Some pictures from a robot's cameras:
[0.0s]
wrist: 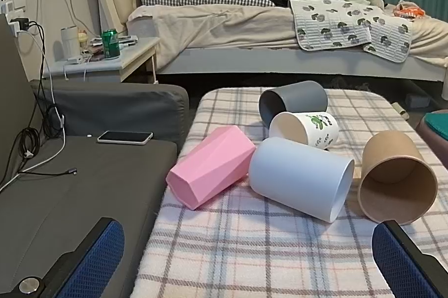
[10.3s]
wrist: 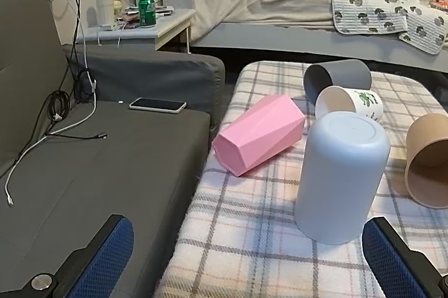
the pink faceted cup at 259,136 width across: 5.8 centimetres
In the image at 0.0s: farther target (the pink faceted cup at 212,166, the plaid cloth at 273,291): the pink faceted cup
